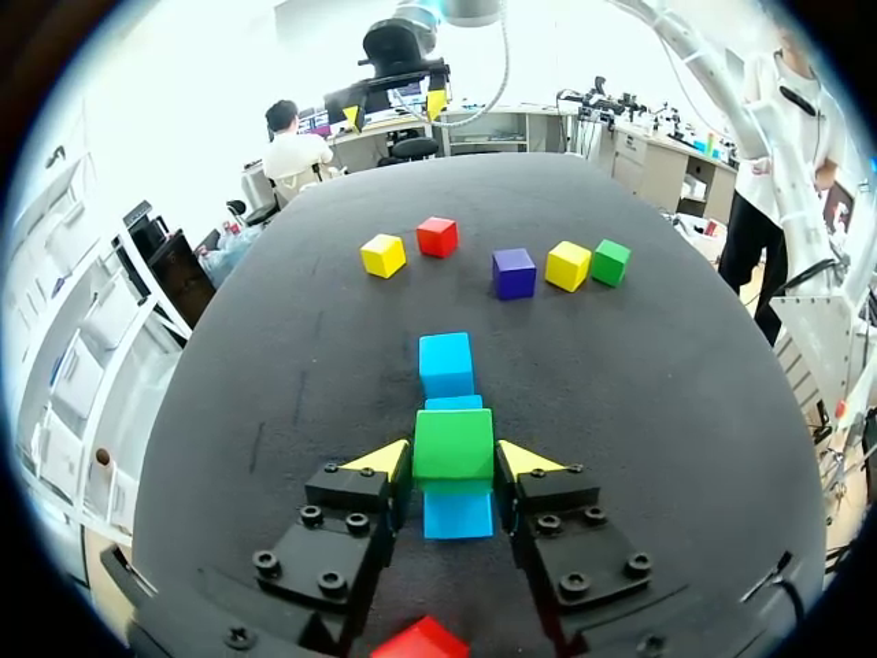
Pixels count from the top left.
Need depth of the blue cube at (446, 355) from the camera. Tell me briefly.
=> The camera is 16.9cm from the blue cube at (446, 355).
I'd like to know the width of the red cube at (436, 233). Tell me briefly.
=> Somewhere near 4.1cm.
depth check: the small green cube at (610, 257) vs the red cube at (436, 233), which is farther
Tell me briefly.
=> The red cube sits farther back.
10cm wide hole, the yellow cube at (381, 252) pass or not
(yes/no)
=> Yes
